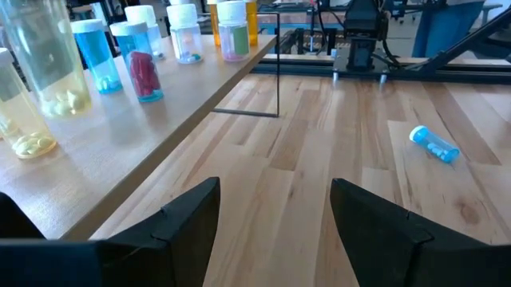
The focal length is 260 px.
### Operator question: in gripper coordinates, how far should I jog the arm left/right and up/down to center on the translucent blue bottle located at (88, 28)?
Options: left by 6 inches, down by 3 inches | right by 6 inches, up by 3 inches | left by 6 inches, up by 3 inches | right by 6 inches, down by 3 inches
left by 6 inches, up by 3 inches

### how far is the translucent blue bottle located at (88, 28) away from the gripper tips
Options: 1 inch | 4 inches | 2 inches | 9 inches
9 inches

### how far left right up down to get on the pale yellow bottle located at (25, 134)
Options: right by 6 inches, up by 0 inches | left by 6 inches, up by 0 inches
left by 6 inches, up by 0 inches

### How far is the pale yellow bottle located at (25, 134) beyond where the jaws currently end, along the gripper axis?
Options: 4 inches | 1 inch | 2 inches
2 inches

